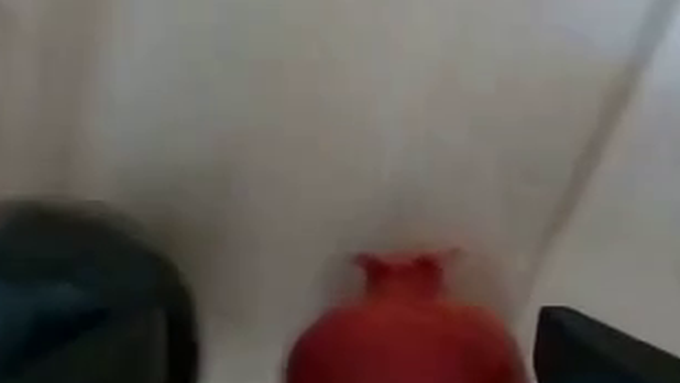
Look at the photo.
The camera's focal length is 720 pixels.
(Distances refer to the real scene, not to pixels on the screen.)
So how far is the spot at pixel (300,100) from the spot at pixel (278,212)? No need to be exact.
In the real scene, the spot at pixel (300,100) and the spot at pixel (278,212) are separated by 2 centimeters, point to point.

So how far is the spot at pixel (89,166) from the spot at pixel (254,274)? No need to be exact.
In the real scene, the spot at pixel (89,166) and the spot at pixel (254,274) are separated by 4 centimeters, point to point.

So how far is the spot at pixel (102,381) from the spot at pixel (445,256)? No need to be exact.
In the real scene, the spot at pixel (102,381) and the spot at pixel (445,256) are separated by 8 centimeters, point to point.

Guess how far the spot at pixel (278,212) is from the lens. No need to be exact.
Looking through the camera, the spot at pixel (278,212) is about 14 centimeters away.

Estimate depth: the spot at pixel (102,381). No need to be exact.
From the viewpoint of this photo, the spot at pixel (102,381) is 8 centimeters away.

